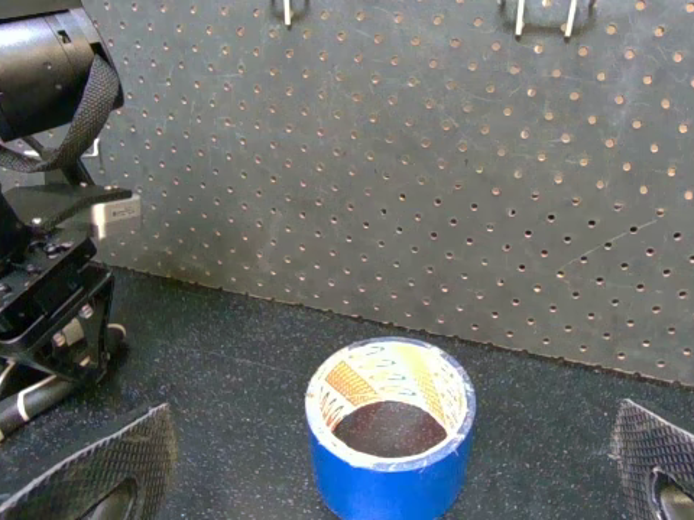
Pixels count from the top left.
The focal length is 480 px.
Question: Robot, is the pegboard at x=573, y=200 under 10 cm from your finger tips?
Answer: Nope

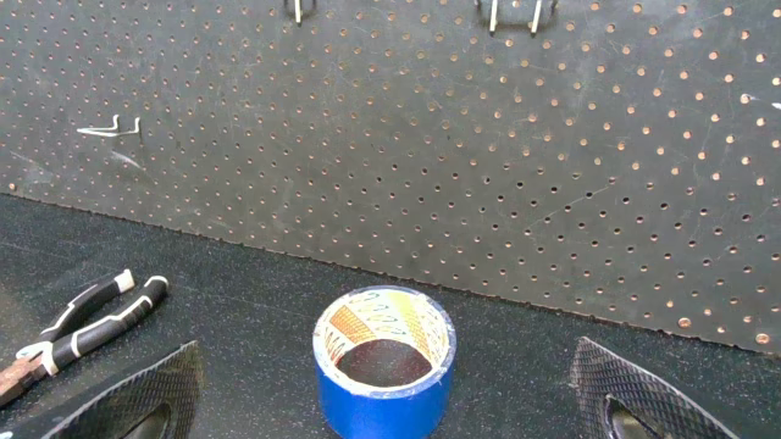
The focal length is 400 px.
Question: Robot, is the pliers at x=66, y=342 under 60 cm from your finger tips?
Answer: Yep

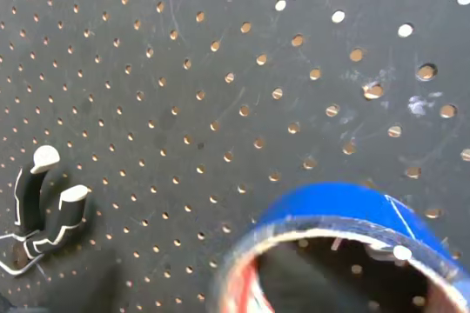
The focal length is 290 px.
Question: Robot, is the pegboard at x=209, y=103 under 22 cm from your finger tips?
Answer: Yep

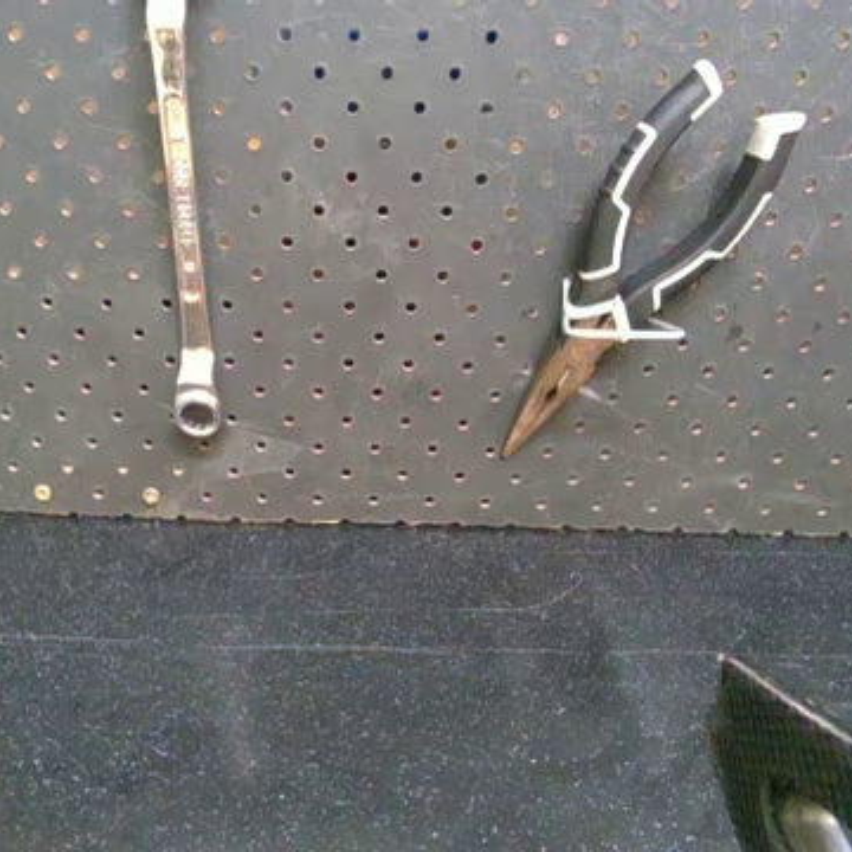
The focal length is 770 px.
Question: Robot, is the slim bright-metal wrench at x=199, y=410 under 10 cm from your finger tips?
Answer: Nope

